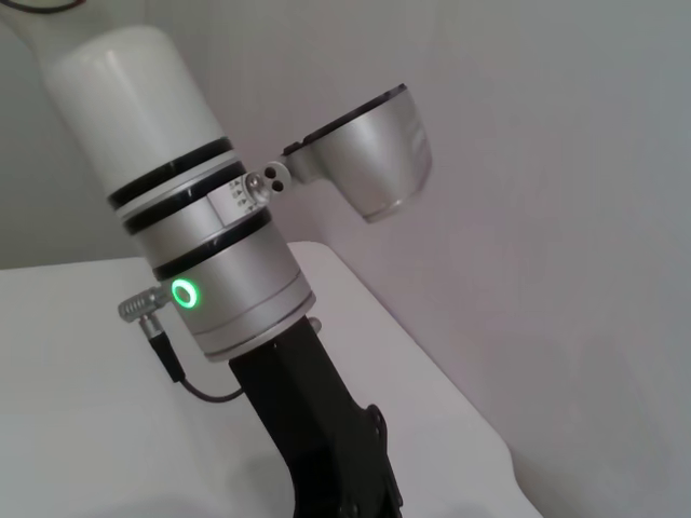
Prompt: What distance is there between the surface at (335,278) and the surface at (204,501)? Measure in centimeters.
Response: 37.6 centimetres

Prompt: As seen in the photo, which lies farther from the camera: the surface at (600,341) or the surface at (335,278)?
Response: the surface at (335,278)

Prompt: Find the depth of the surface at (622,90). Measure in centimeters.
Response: 41.4 centimetres

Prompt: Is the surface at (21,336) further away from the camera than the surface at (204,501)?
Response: yes

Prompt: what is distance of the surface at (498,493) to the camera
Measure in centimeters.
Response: 55.5 centimetres

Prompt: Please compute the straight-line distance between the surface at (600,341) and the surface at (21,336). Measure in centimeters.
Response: 49.3 centimetres

